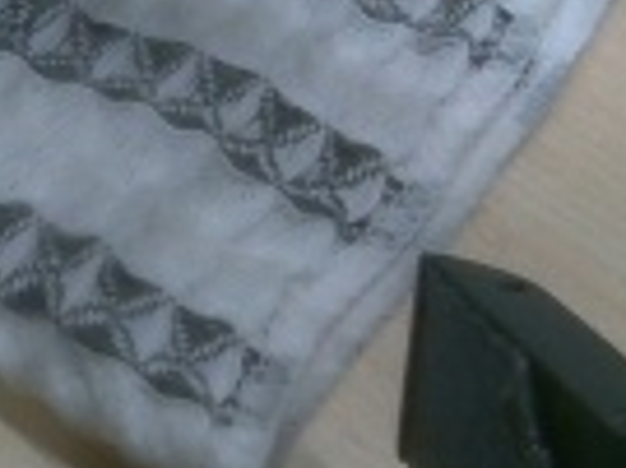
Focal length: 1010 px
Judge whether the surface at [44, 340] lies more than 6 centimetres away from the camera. Yes.
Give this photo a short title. Patterned cloth on a wooden surface
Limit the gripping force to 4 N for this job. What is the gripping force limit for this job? The gripping force limit is 4 N.
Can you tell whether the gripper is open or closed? No, only one dark finger-like part is in view, so it can't be told whether the gripper is open or closed.
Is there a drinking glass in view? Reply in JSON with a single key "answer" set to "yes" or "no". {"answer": "no"}
